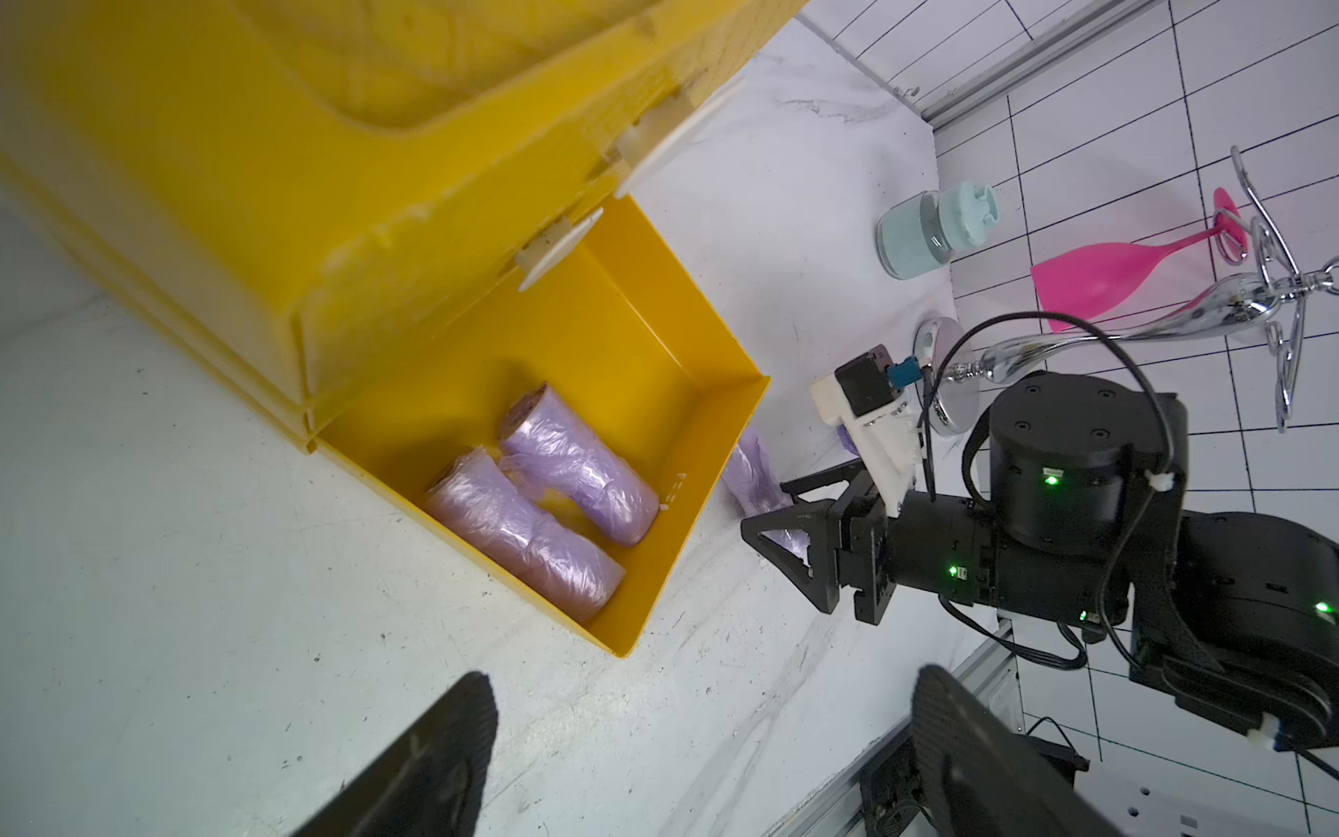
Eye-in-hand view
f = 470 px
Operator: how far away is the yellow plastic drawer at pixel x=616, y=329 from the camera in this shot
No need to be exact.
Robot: Approx. 0.32 m
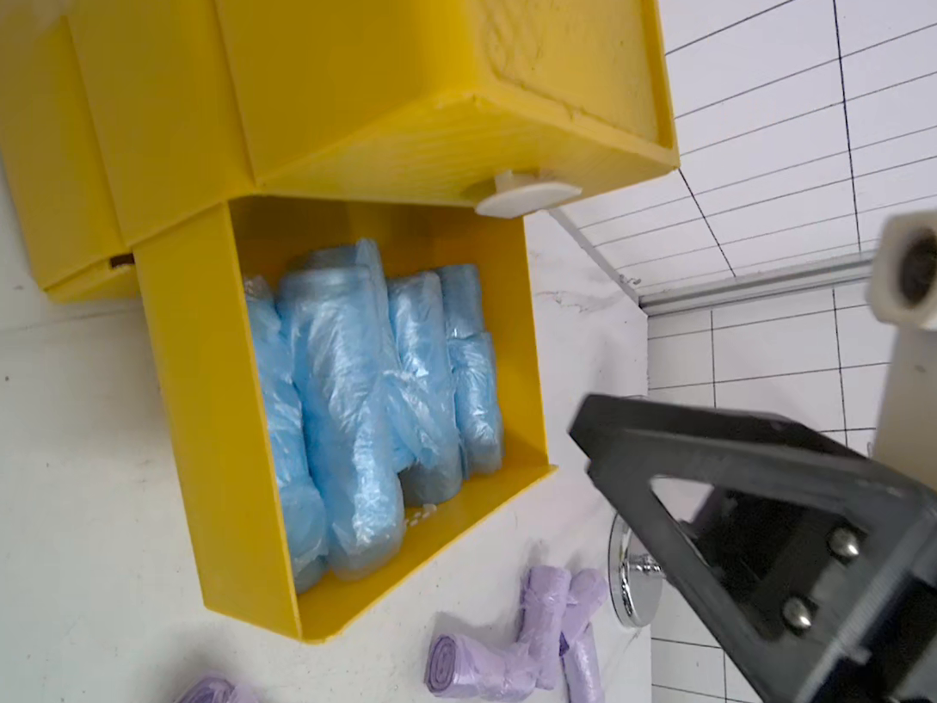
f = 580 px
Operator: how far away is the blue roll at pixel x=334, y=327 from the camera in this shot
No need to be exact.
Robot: Approx. 0.21 m
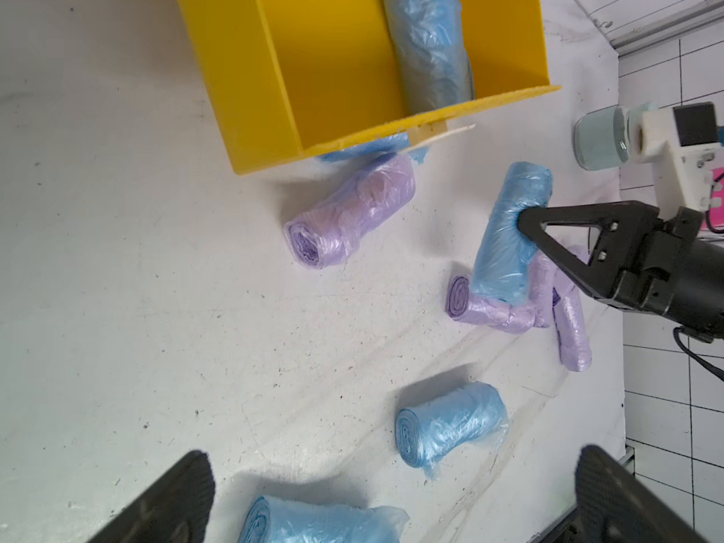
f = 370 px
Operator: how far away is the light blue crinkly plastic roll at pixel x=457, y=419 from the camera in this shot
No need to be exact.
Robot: Approx. 0.31 m
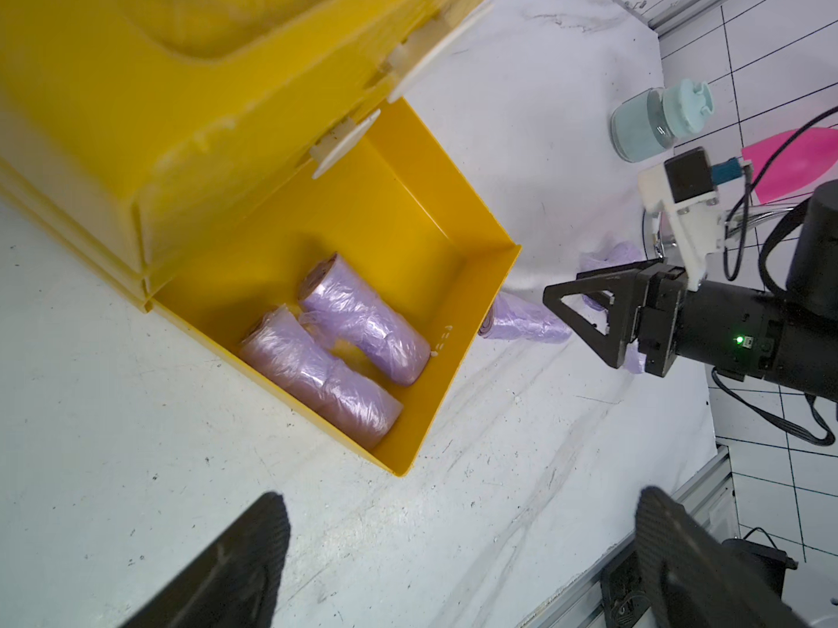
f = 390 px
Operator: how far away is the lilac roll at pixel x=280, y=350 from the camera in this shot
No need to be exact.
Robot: Approx. 0.22 m
